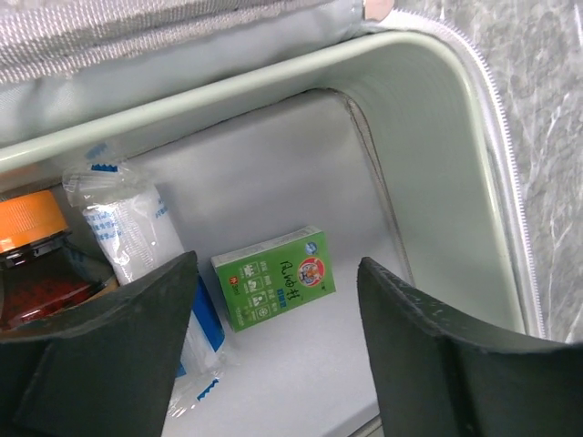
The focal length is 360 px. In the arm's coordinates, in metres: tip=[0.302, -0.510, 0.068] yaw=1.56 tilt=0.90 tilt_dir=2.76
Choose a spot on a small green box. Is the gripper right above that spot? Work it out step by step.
Small green box: pixel (268, 278)
Spot straight below the gripper: (258, 255)
Error right in the picture ≈ 0.004 m
Error up in the picture ≈ -0.011 m
Picture right, in the arm's axes = (cos(yaw), sin(yaw)) = (cos(1.56), sin(1.56)) = (0.011, 1.000)
Picture up, in the arm's axes = (-sin(yaw), cos(yaw)) = (-1.000, 0.011)
Move = error right * picture right + error up * picture up = 0.004 * (0.011, 1.000) + (-0.011) * (-1.000, 0.011) = (0.011, 0.004) m
Goal = tip + move = (0.302, -0.510) + (0.011, 0.004) = (0.313, -0.506) m
Length of the move = sqrt(0.011^2 + 0.004^2) = 0.012 m
Lined up (within 0.02 m)? 0.012 < 0.02, so yes
